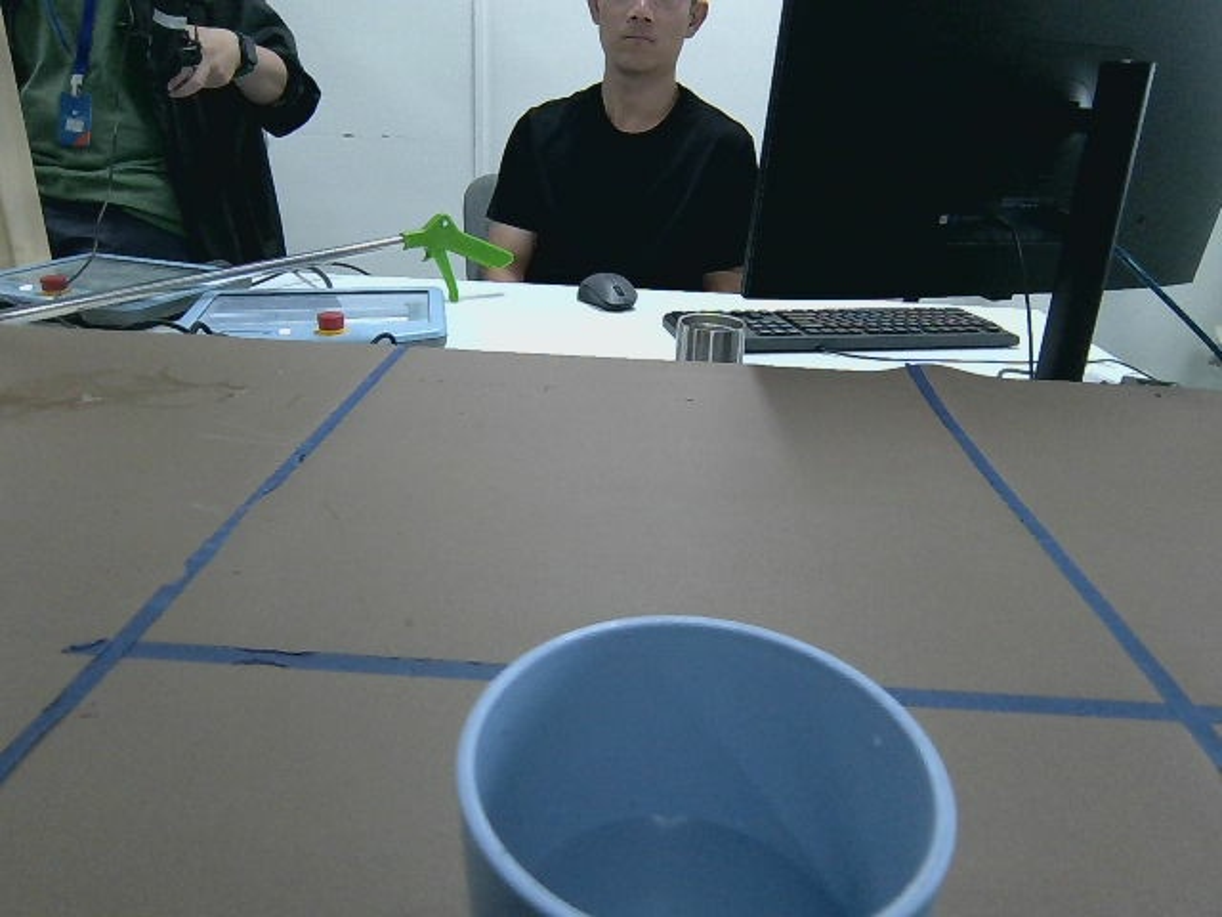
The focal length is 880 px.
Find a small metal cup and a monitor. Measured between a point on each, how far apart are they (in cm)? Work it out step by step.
Small metal cup: pixel (711, 339), depth ≈ 72.1 cm
Monitor: pixel (944, 146), depth ≈ 73.4 cm
Gap in the image plane ≈ 25.4 cm
Depth gap = 73.4 − 72.1 = 1.3 cm
Straight-line distance = √(gap in the image plane² + depth gap²) = √(25.4² + 1.3²) = 25.4 cm
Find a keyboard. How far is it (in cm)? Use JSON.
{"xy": [879, 327], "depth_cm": 115.4}
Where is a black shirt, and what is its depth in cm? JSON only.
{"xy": [642, 180], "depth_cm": 150.1}
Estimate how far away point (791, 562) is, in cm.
41.7
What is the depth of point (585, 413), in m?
0.588
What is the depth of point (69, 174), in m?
1.531
